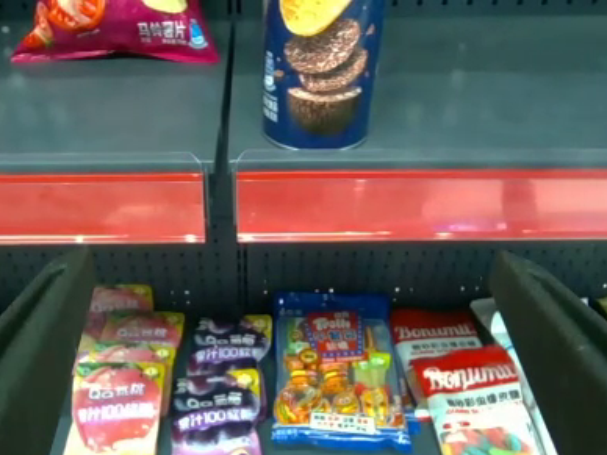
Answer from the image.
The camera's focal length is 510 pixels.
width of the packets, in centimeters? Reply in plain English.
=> Something like 15.1 centimeters.
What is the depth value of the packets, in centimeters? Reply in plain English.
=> Somewhere near 62.9 centimeters.
